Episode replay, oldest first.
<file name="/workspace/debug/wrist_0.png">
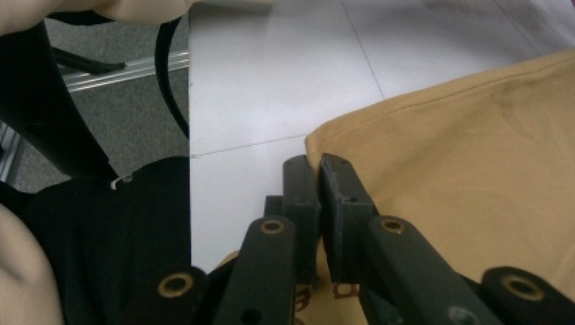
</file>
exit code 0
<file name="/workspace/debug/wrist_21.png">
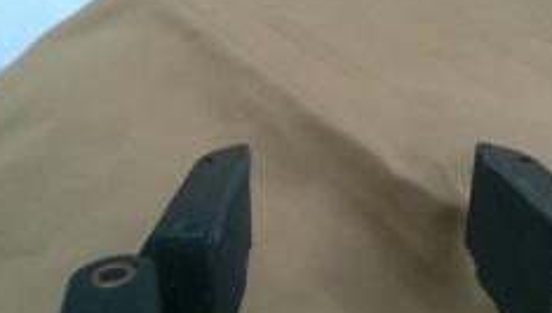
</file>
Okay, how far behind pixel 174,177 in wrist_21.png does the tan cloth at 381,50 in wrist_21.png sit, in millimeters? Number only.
22
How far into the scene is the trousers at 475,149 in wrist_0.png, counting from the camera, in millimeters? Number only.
143
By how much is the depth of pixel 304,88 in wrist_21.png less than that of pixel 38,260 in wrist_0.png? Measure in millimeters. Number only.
44
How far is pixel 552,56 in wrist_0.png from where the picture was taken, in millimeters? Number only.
162
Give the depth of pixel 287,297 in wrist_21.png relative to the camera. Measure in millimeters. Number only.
131
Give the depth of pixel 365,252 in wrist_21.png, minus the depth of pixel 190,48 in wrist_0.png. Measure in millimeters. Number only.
-59
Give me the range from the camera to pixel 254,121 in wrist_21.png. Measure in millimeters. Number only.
153
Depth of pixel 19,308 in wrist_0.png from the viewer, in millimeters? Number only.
175
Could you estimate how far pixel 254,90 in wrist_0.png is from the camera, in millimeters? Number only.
171
